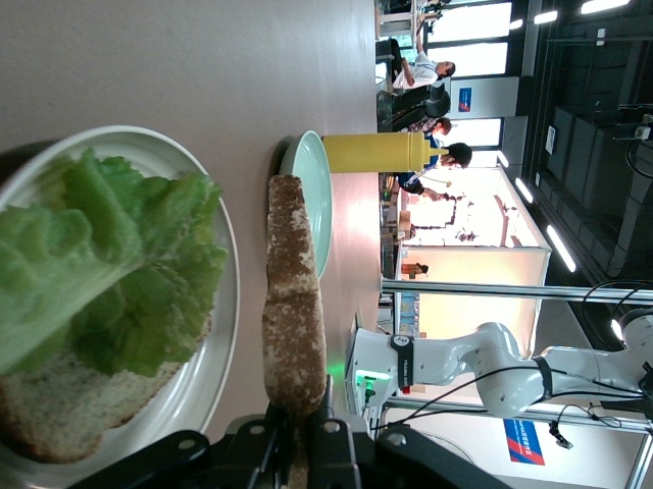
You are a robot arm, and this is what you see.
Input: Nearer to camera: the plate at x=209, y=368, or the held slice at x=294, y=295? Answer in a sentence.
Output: Comparing the plate at x=209, y=368 and the held slice at x=294, y=295, the smaller distance from the camera belongs to the held slice.
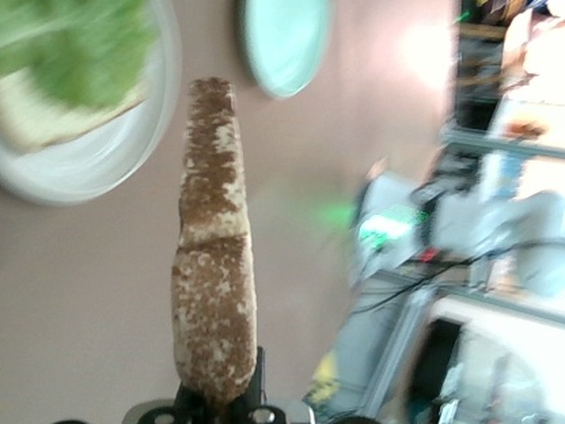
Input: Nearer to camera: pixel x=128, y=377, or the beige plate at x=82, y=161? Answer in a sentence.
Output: Comparing pixel x=128, y=377 and the beige plate at x=82, y=161, the smaller distance from the camera belongs to the beige plate at x=82, y=161.
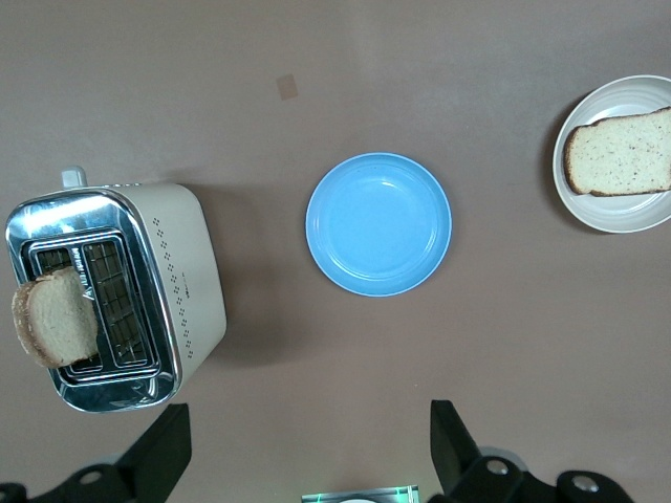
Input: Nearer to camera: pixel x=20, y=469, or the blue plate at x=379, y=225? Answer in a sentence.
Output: Comparing pixel x=20, y=469 and the blue plate at x=379, y=225, the smaller distance from the camera belongs to the blue plate at x=379, y=225.
